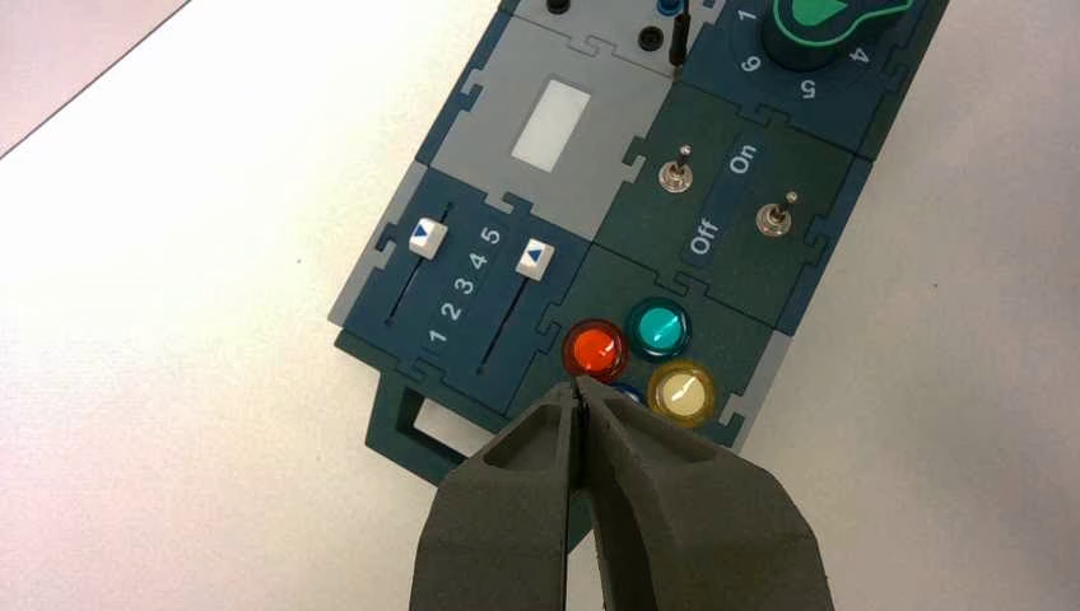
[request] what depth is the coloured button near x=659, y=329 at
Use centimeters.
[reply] About 26.7 cm from the camera.
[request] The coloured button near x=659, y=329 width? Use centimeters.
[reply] It's about 3.1 cm across.
